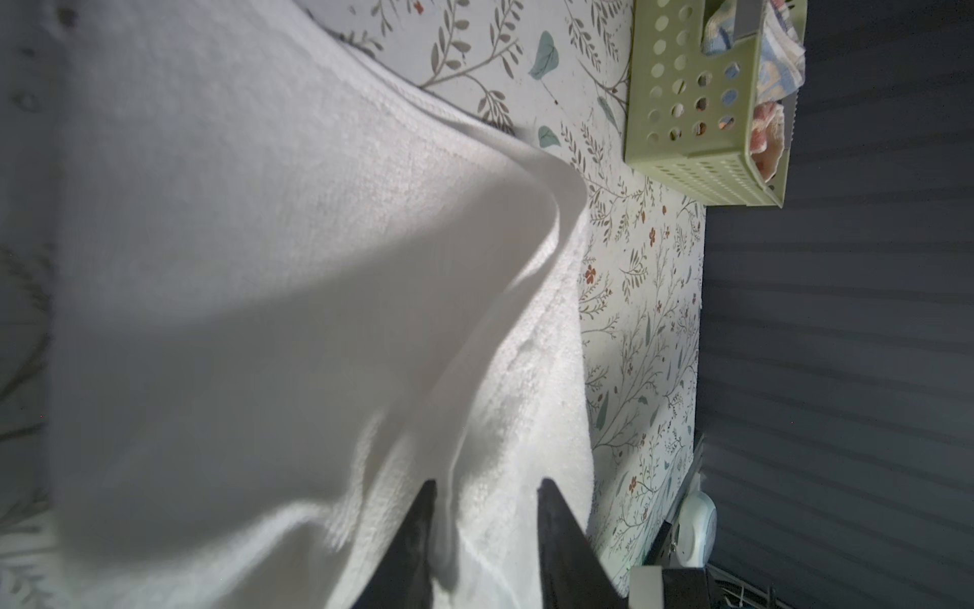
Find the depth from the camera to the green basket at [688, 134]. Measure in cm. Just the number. 23.7
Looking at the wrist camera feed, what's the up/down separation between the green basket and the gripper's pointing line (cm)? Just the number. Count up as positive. 8.0
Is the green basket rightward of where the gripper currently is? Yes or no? yes
